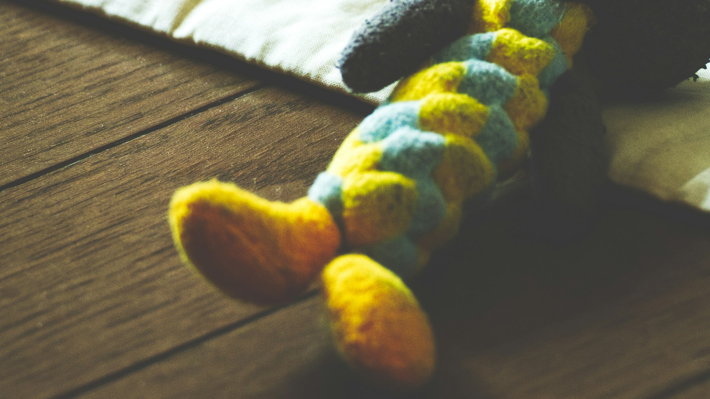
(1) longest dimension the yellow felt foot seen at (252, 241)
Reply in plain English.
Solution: The longest measurement of the yellow felt foot seen at (252, 241) is around 1.5 in.
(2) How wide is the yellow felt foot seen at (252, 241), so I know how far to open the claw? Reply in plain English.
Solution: The yellow felt foot seen at (252, 241) is approximately 0.9 in in width.
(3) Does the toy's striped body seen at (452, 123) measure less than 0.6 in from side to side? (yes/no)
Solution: no
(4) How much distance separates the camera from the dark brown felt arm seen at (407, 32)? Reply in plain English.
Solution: The dark brown felt arm seen at (407, 32) is at a depth of 17.4 in.
